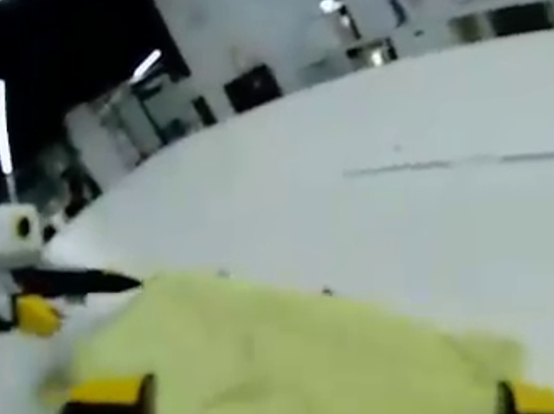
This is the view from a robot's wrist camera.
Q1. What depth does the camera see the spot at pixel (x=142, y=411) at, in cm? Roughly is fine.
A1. 8cm

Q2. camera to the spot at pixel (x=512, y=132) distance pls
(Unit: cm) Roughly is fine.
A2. 29cm

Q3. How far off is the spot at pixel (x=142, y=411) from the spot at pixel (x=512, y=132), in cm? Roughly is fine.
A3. 37cm

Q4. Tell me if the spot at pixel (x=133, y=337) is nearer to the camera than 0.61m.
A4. yep

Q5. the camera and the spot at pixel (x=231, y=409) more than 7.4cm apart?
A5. yep

